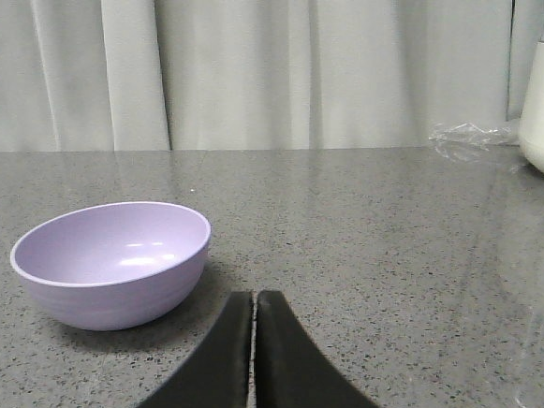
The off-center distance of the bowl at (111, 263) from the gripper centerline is 11.2 centimeters to the left.
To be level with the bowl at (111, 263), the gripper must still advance 23.2 centimeters.
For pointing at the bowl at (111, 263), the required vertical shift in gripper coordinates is down.
